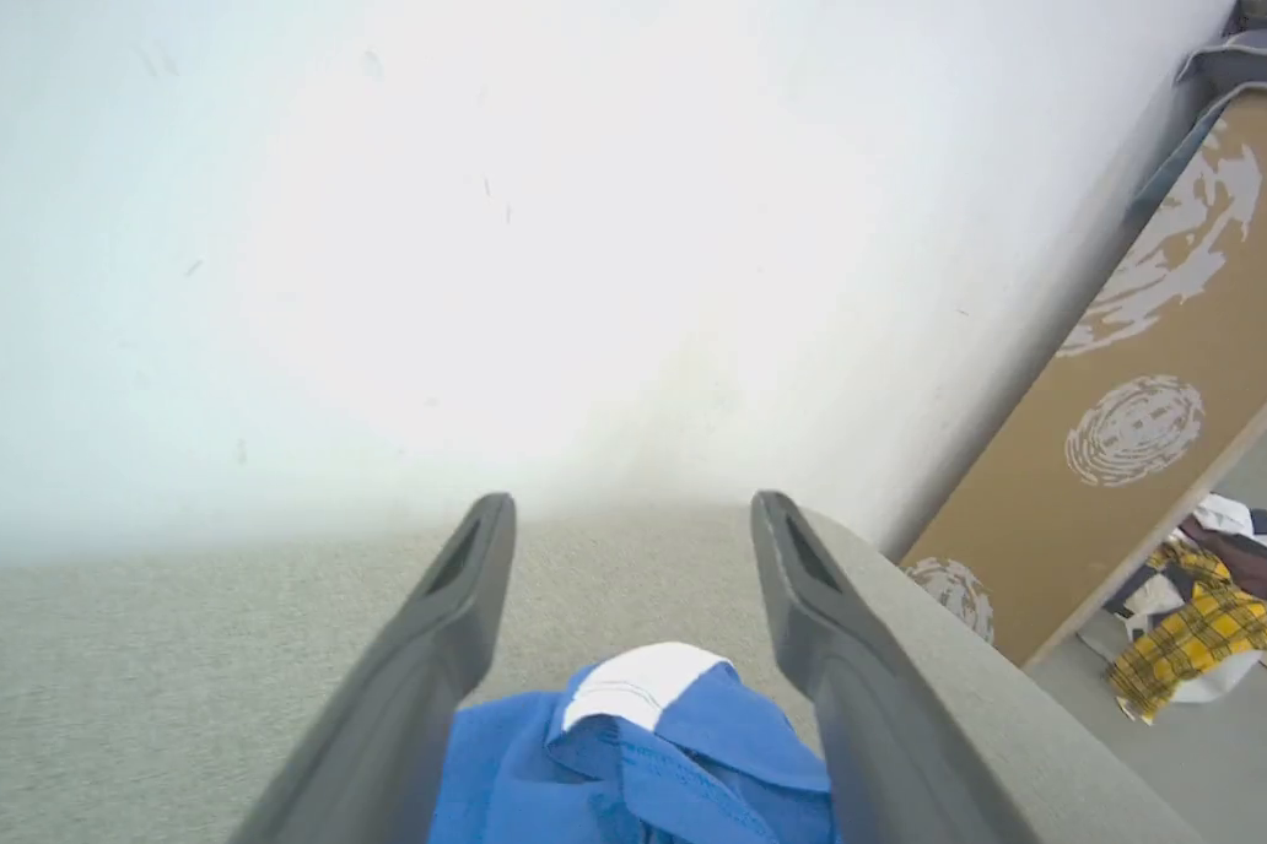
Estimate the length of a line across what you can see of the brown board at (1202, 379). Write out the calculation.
Physical span ≈ 26.9 cm
Edges: (1099, 292), (1261, 429)
Span in the image = √((1261 − 1099)² + (429 − 292)²) = 212 px
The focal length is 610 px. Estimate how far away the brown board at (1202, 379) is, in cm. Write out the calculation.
Depth = focal length × physical span / span in the image = 610 × 26.9 / 212 = 77.4 cm
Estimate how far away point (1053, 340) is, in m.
1.021
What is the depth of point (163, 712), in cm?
24.4
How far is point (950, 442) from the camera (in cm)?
102.4
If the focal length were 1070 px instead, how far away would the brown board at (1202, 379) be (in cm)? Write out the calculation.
Depth = focal length × physical span / span in the image = 1070 × 26.9 / 212 = 135.8 cm
